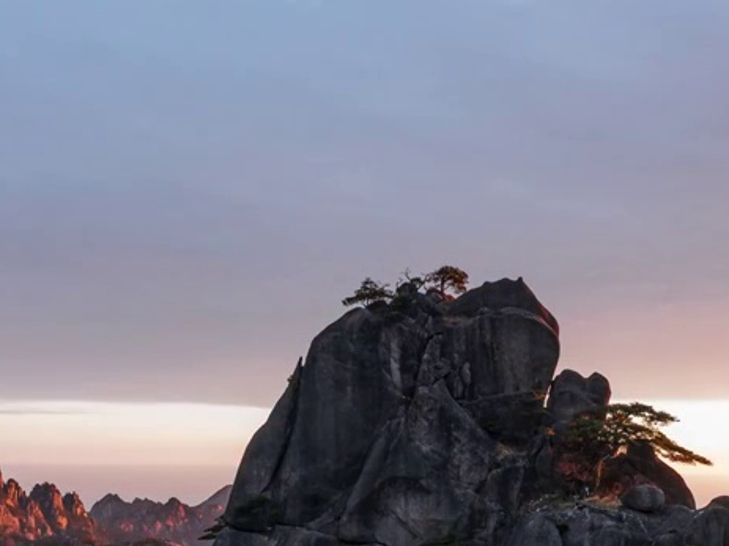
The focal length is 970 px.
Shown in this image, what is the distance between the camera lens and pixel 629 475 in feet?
129

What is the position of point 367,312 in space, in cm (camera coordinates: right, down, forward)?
(11, 203, 4675)

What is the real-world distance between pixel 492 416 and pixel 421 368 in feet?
13.3

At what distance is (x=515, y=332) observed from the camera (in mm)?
45753

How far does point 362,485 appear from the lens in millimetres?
41381

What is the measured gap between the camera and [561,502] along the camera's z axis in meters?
37.9

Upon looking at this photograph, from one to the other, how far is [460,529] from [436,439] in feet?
13.5

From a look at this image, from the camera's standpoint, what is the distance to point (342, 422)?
44.9 m

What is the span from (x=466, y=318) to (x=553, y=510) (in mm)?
12324

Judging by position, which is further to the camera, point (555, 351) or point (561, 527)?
point (555, 351)

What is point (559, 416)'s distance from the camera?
43149mm

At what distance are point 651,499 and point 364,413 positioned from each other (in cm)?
1396

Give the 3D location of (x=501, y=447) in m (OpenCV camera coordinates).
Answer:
(6.08, 7.89, 42.74)

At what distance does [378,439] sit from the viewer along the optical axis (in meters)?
43.1

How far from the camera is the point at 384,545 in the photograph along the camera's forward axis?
132 ft

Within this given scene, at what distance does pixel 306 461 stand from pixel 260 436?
3.11m

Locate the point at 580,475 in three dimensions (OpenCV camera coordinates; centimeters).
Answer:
(894, 853, 3981)

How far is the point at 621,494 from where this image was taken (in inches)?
1512

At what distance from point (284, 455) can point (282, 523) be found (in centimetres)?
346

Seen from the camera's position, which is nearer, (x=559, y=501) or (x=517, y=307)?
(x=559, y=501)
